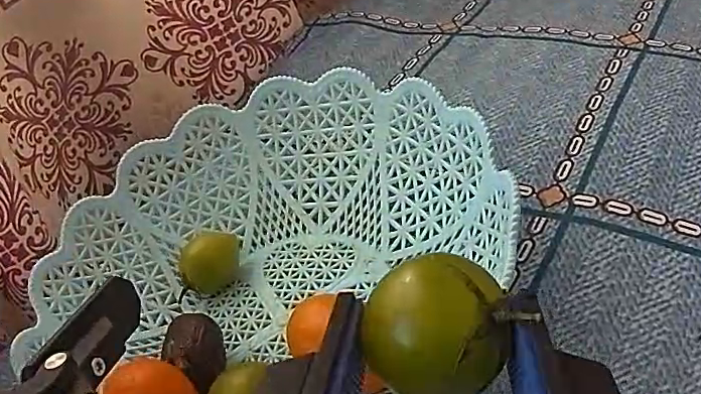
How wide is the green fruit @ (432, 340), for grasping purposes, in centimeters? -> That'd be about 2.8 cm.
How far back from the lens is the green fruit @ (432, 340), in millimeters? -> It's roughly 107 mm from the lens.
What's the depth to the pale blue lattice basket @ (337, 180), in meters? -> 0.300 m from the camera.
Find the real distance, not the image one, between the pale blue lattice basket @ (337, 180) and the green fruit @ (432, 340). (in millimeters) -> Looks like 200 mm.
